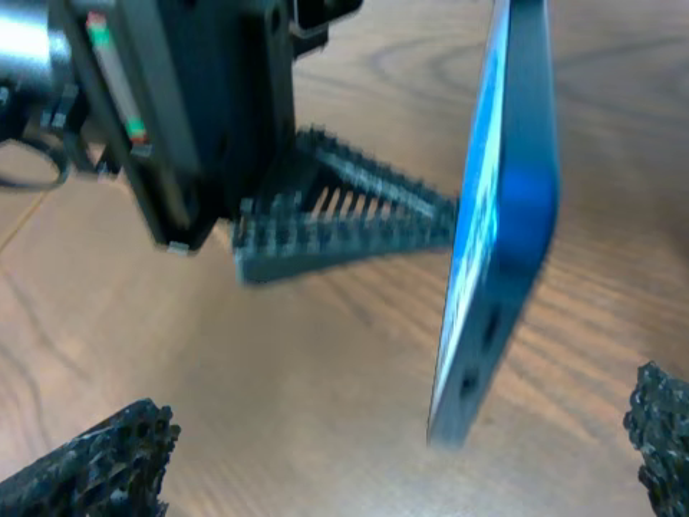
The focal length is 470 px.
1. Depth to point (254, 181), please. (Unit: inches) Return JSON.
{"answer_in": 6.5}
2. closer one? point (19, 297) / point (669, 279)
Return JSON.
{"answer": "point (669, 279)"}
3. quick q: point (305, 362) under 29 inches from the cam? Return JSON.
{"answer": true}
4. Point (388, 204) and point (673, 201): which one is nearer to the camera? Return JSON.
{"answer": "point (388, 204)"}
